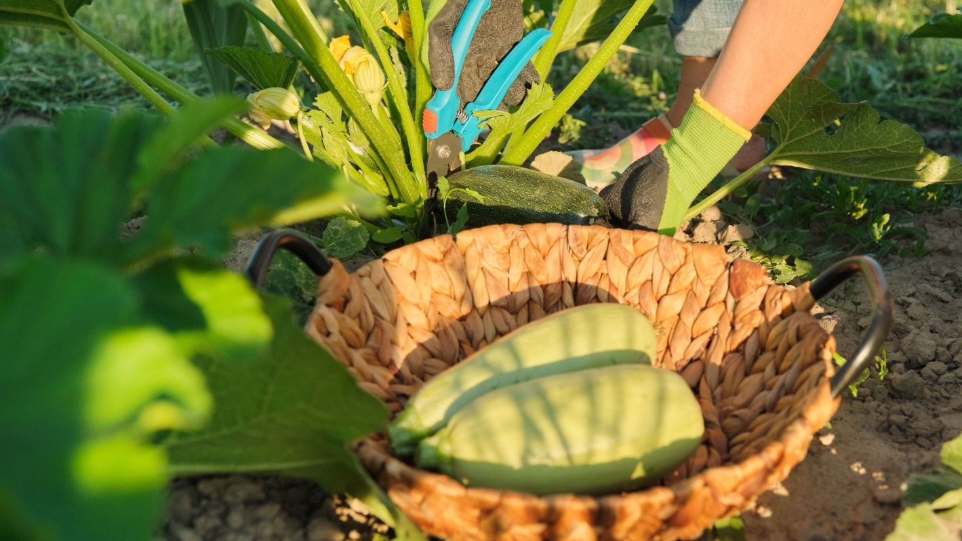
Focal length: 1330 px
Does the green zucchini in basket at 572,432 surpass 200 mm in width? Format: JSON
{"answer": false}
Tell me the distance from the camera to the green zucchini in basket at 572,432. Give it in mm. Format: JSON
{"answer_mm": 862}
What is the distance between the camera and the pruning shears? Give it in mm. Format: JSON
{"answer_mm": 1145}
